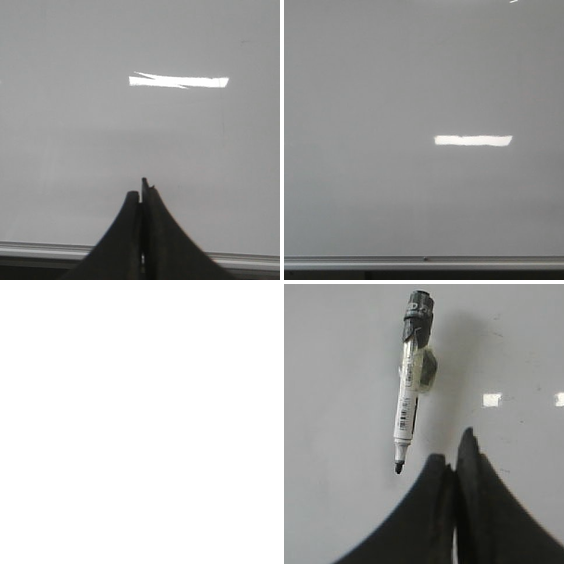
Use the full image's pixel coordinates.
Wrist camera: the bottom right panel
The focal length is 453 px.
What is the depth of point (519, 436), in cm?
36.3
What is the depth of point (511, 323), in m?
0.372
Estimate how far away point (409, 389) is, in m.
0.341
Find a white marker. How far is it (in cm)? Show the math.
Location: (409, 393)
Edges: (403, 464), (421, 291)
Apparent span = sqrt((421 - 403)^2 + (464 - 291)^2) = 174 px
True span: about 13.1 cm
Distance = focal length * true span / apparent span = 453 * 13.1 / 174 = 34.1 cm
